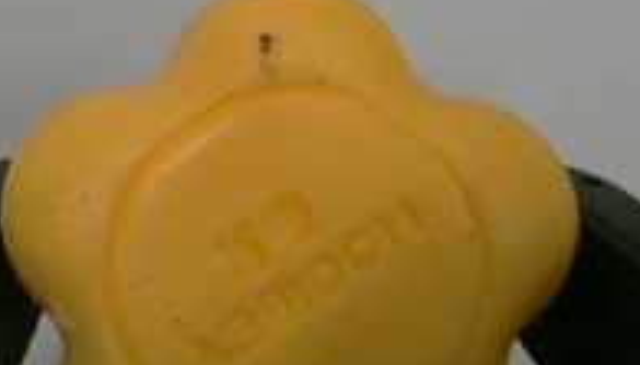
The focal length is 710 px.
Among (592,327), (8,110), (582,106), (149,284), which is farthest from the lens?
(582,106)

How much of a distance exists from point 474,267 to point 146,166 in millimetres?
33

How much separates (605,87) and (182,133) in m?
0.125

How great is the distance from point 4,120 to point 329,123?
102 mm

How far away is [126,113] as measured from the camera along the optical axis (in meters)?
0.069

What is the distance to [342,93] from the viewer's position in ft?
0.227

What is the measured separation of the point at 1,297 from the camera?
0.076 m

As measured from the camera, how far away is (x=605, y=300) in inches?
3.33

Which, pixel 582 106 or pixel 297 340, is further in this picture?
pixel 582 106

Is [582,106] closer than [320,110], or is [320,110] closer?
[320,110]

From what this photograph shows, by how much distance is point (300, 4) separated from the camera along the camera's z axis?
0.240 ft

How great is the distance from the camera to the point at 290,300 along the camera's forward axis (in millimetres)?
67

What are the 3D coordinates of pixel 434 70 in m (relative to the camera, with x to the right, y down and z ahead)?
(0.024, -0.024, 0.162)

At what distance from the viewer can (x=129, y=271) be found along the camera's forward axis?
2.54 inches

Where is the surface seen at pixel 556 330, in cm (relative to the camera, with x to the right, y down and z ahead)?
(2.8, 1.8, 9.3)

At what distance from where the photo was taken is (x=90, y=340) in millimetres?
66

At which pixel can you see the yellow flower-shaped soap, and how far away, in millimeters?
(287, 271), 67 millimeters
